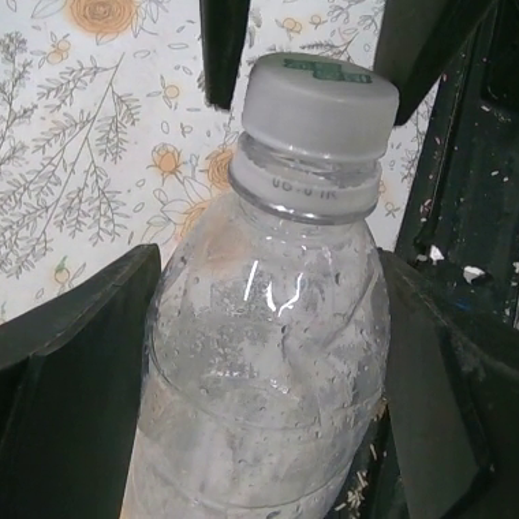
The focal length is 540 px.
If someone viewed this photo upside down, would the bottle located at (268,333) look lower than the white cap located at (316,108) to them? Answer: no
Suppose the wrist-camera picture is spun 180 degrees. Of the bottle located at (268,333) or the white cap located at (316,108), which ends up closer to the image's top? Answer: the bottle
